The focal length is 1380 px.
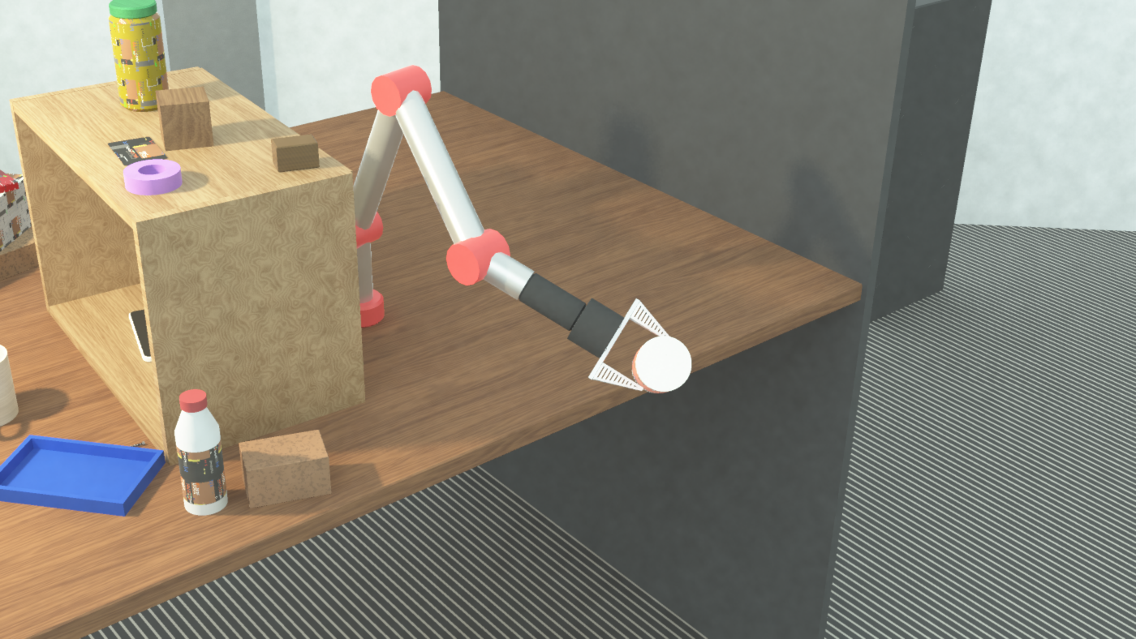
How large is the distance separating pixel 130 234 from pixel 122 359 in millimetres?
247

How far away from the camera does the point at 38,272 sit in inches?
85.09

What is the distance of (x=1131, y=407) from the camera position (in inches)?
142.61

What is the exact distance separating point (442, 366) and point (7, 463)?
0.58 m

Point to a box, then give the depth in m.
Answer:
(285, 468), 1.622 m

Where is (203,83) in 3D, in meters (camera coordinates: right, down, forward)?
(-0.522, -0.338, 1.969)

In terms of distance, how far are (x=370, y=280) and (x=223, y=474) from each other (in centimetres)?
47.8

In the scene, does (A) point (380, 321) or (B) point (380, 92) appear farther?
(A) point (380, 321)

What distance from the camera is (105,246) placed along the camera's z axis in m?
2.05

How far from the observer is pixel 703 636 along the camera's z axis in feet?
9.19

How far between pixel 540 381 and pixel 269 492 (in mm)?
434

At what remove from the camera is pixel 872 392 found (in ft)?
12.02

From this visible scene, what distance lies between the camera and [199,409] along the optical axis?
5.128 feet

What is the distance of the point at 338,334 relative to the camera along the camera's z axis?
5.826ft

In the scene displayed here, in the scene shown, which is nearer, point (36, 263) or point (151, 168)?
point (151, 168)

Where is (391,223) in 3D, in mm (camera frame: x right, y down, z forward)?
(-302, -165, 2354)

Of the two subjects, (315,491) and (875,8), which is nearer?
(315,491)

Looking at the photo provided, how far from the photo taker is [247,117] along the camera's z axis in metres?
1.85
